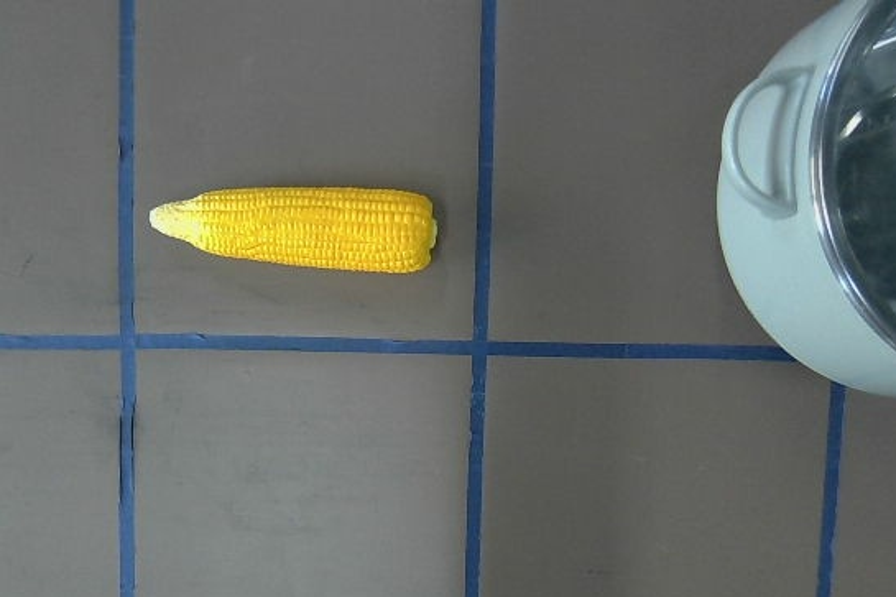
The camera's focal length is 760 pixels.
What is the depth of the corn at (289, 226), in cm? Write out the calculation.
Physical span ≈ 18.4 cm
Edges: (150, 220), (435, 233)
Apparent span = √((435 - 150)² + (233 - 220)²) = 285 px
Distance = focal length · physical span / apparent span = 760 · 18.4 / 285 = 49.1 cm
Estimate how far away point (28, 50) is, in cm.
50.9
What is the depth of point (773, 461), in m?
0.512
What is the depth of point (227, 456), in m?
0.524
